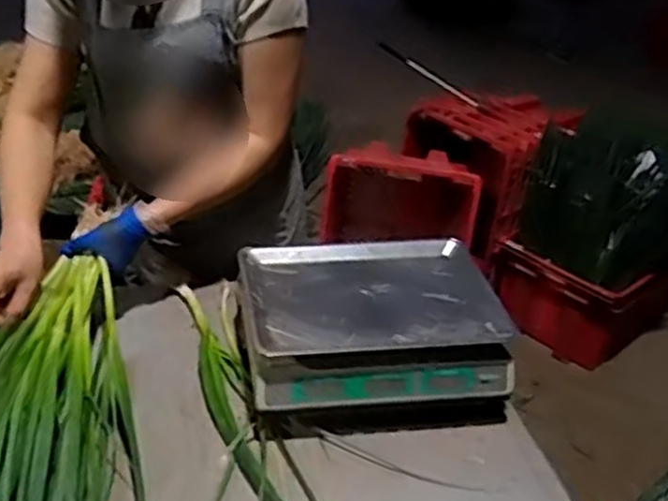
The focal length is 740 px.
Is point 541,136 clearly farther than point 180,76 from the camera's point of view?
Yes

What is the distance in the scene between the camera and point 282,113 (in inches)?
43.51

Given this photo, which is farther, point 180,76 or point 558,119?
point 558,119

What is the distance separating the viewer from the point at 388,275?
3.474 ft

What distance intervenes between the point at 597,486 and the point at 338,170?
1.07 meters

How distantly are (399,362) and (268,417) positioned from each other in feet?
0.59

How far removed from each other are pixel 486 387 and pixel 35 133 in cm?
72.4

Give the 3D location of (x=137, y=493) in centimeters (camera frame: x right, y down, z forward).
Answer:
(-21.8, 26.9, 82.2)

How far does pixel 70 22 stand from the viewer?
104.5cm

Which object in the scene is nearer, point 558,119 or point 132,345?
point 132,345

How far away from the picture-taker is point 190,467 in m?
0.88

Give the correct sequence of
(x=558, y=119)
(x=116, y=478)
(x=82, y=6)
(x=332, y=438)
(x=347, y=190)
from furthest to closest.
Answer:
1. (x=558, y=119)
2. (x=347, y=190)
3. (x=82, y=6)
4. (x=332, y=438)
5. (x=116, y=478)

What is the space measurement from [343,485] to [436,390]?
6.71 inches

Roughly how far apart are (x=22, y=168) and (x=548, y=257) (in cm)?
169.6

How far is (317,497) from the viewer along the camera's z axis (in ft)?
2.76

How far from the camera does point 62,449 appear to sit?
0.82 meters

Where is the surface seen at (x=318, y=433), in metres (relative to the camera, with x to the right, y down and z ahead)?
(-0.019, 0.230, 0.934)

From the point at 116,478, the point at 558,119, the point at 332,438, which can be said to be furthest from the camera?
the point at 558,119

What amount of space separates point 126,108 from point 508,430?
0.70 metres

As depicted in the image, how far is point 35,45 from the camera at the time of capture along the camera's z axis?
3.515ft

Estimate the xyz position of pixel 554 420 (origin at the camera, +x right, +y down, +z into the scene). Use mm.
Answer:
(614, 474, 2065)

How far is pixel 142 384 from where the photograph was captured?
3.251 feet

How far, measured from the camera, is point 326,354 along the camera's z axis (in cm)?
88.6
